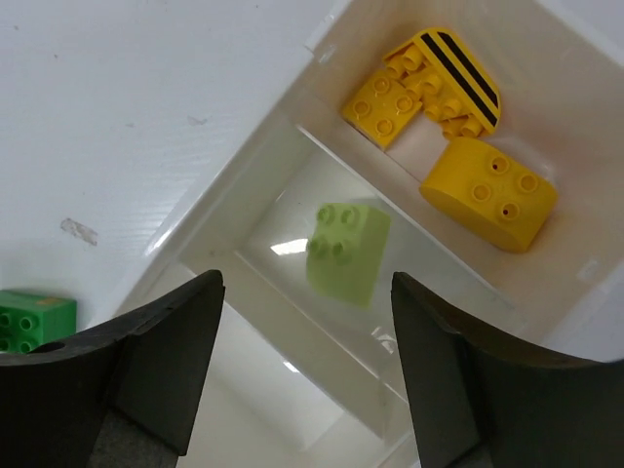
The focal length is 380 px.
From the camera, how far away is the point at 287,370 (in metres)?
0.250

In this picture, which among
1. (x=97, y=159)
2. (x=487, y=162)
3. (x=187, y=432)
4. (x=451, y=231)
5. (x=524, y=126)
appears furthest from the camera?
(x=97, y=159)

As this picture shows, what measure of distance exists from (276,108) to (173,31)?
0.476 ft

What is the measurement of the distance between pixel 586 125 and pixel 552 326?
0.299ft

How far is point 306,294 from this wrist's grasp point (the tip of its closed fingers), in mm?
95

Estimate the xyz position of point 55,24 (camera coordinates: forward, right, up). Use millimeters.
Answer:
(257, -180, 140)

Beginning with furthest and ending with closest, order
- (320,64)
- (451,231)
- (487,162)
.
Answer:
(451,231), (487,162), (320,64)

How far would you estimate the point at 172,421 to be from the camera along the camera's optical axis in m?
0.101

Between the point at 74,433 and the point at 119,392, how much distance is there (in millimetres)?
12

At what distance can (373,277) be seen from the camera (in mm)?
230

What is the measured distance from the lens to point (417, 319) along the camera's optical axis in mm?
109

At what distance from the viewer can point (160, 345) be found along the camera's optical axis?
0.306 feet

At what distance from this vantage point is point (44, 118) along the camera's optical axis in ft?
0.864

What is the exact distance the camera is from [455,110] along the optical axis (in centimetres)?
19.0

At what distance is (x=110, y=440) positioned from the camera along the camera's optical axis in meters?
0.073

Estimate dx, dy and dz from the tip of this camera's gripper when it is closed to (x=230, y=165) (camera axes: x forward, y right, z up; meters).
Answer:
(0.006, -0.031, 0.046)

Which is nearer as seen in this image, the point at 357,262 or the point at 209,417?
the point at 357,262

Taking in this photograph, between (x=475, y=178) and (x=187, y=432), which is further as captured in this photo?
(x=475, y=178)

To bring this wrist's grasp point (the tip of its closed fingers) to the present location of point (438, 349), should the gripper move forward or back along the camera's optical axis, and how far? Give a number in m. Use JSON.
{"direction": "back", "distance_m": 0.058}

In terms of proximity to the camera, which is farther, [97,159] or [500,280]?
[97,159]

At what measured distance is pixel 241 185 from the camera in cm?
17.9

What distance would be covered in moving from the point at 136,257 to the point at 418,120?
205 mm

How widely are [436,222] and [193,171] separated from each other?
0.157 meters

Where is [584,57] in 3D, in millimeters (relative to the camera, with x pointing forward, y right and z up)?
(137, 95, 63)

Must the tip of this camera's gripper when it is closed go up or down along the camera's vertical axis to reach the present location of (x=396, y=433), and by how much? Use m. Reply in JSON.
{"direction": "down", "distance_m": 0.074}

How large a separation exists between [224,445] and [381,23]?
0.275 meters

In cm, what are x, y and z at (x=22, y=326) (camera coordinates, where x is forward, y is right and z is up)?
(24.1, -19.0, -6.1)
